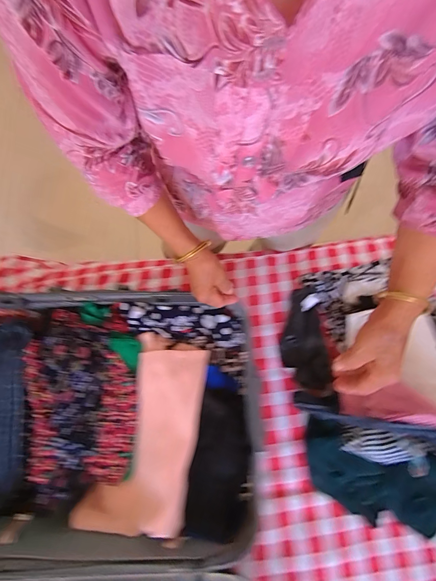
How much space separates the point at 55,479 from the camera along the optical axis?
1.600 feet

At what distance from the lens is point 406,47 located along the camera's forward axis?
0.175 metres

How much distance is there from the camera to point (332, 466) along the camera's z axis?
541mm

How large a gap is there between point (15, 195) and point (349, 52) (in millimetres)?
1593

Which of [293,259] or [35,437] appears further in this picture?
[293,259]

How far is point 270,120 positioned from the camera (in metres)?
0.218

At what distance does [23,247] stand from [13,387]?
1.072m

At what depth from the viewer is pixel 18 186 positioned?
138.0 centimetres

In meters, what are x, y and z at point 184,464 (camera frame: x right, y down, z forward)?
(-0.056, 0.290, 0.483)

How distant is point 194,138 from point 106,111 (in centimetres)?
9.1

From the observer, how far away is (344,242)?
28.68 inches

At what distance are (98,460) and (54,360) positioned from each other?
0.197 m

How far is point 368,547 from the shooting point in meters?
0.541

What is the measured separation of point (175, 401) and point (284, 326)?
287mm

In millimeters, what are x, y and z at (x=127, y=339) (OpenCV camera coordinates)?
(-175, 94, 557)

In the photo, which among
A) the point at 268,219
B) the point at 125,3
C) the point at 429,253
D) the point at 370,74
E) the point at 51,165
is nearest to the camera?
the point at 125,3

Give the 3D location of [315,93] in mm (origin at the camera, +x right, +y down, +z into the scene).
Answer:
(67, -136, 200)

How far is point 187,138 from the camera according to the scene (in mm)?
251

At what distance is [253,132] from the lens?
0.228 m

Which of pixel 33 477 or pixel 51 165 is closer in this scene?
pixel 33 477

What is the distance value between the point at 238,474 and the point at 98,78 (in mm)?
567

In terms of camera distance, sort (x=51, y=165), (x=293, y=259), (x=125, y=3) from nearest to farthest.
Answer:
(x=125, y=3) < (x=293, y=259) < (x=51, y=165)

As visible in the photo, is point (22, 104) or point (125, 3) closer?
point (125, 3)
